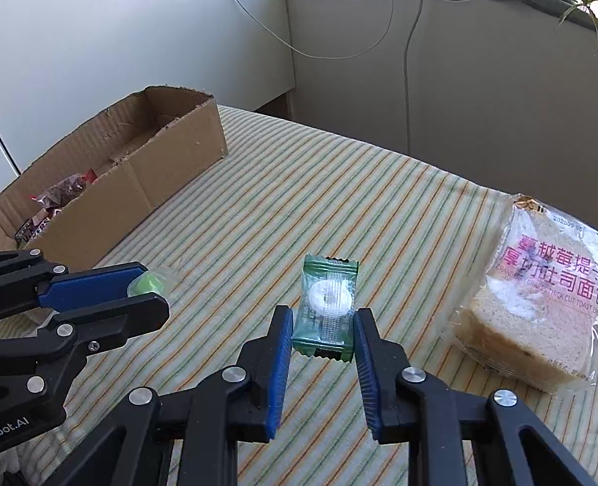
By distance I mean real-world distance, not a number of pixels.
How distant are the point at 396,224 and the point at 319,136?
0.134 meters

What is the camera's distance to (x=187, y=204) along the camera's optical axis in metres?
0.253

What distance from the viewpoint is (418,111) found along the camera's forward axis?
535 millimetres

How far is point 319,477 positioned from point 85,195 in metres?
0.230

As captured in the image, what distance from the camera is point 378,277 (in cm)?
18.9

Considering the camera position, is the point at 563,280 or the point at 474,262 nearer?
the point at 563,280

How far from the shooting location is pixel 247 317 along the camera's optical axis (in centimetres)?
18.2

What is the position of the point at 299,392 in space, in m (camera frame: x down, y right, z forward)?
(0.079, -0.001, 0.149)

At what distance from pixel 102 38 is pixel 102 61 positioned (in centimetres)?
3.7

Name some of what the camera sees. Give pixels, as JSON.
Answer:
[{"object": "green-wrapped white ring candy", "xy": [327, 305]}]

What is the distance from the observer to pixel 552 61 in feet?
0.983

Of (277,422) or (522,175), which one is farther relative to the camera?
(522,175)

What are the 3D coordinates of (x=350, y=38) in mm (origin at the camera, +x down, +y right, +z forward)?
(-413, 99, 516)

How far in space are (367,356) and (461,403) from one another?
0.033 metres

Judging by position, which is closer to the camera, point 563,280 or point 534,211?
point 563,280

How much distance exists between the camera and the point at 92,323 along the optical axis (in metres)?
0.100

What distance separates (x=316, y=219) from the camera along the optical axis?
0.740 feet

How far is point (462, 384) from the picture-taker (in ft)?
0.445
